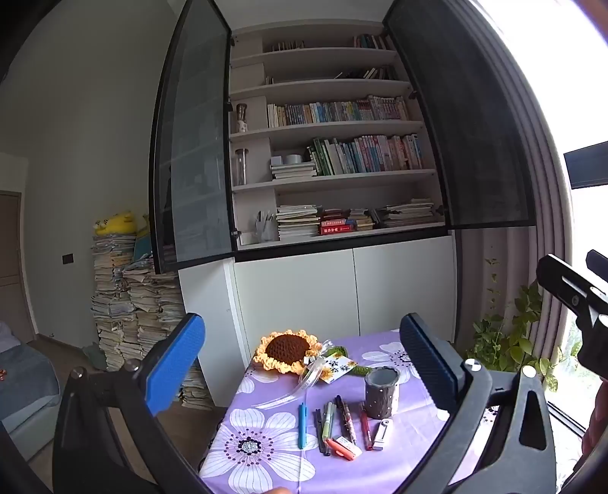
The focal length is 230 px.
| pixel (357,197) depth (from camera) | 128.8 cm |
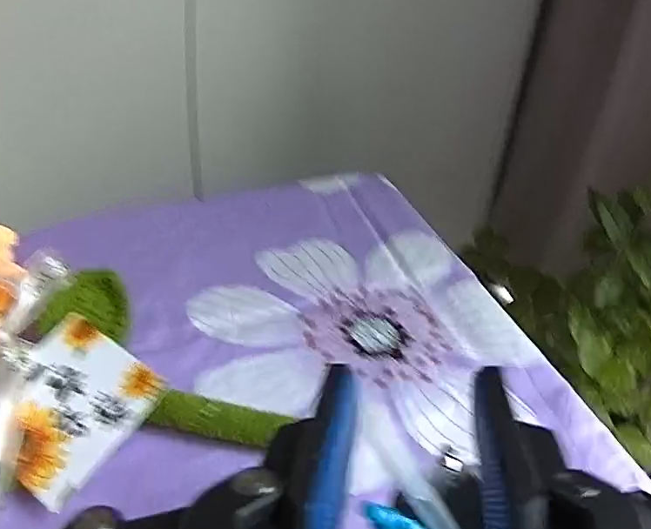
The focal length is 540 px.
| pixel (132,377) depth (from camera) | 30.7 cm |
